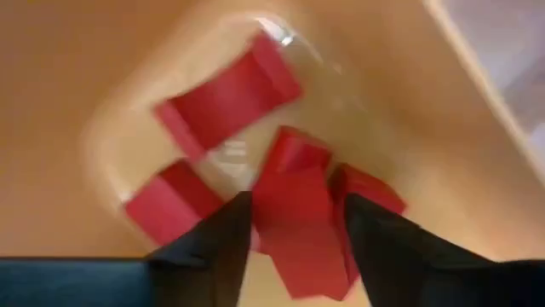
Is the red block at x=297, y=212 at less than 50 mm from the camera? nope
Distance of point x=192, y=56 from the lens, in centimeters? 13.7
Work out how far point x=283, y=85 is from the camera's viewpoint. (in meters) 0.113
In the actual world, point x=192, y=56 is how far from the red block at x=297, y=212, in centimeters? 9.3
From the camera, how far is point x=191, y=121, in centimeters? 11.6
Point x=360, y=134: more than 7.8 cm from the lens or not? yep
